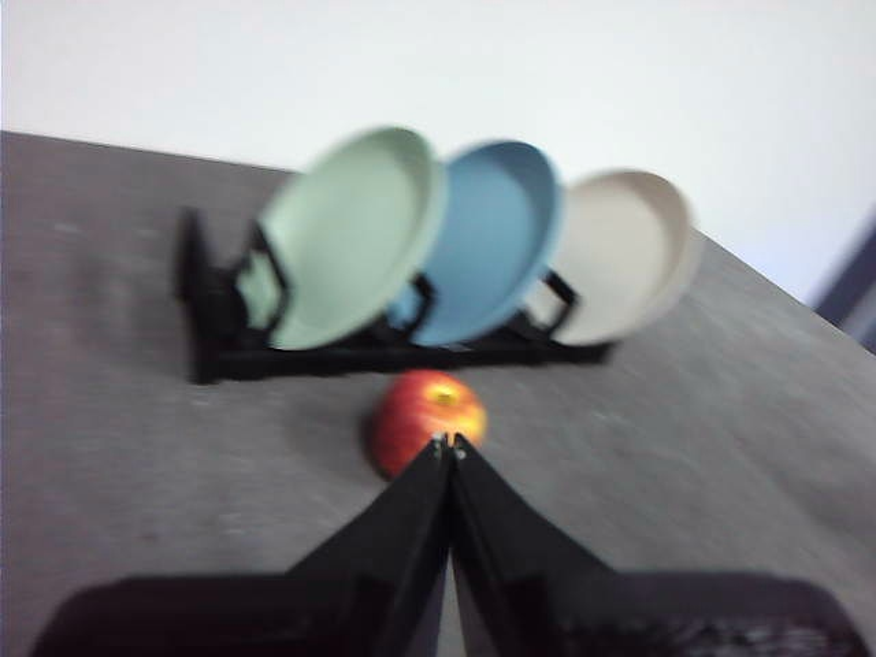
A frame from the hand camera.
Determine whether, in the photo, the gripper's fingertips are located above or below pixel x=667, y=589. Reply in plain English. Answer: In the photo, the gripper's fingertips are above pixel x=667, y=589.
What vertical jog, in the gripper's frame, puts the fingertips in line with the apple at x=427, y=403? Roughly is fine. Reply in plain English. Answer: Go 0.11 meters down.
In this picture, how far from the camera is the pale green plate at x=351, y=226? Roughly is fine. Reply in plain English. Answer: 0.50 meters.
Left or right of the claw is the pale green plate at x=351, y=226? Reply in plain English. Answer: For the pale green plate at x=351, y=226, it's left.
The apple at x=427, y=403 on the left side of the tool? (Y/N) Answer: Y
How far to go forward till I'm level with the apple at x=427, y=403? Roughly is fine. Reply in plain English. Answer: About 0.25 meters, forward only.
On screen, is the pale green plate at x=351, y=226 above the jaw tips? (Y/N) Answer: Y.
